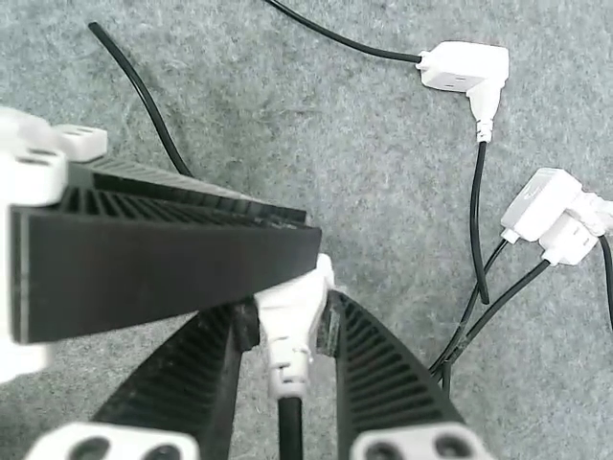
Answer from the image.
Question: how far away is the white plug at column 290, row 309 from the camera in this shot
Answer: Approx. 118 millimetres.

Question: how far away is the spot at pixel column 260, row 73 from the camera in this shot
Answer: Approx. 267 millimetres.

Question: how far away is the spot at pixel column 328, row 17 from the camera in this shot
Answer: Approx. 274 millimetres.

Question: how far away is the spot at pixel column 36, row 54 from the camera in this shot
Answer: Approx. 239 millimetres.

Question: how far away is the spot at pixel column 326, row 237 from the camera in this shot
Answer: Approx. 281 millimetres.

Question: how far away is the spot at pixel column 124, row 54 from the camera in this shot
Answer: Approx. 250 millimetres.

